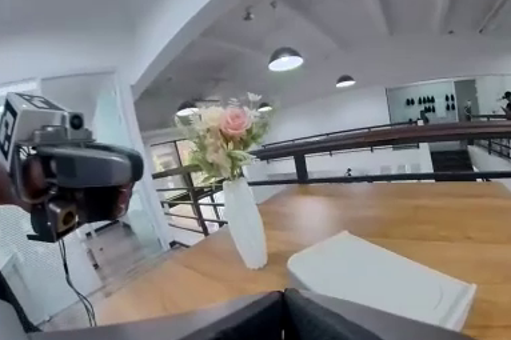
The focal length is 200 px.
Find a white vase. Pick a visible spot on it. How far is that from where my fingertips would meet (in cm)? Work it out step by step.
Where the fingertips would meet: pixel (269, 285), depth ≈ 10.7 cm
White vase: pixel (242, 210), depth ≈ 39.5 cm
Ahead = object depth - fingertip depth = 39.5 - 10.7 = 28.8 cm
Right of the fingertips ≈ -7.3 cm
Down from the fingertips ≈ -1.4 cm
Distance = sqrt(ahead^2 + right^2 + down^2) = sqrt(28.8^2 + (-7.3)^2 + (-1.4)^2) = 29.7 cm
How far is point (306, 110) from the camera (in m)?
5.656
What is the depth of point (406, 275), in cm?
24.7
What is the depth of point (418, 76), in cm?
425.6
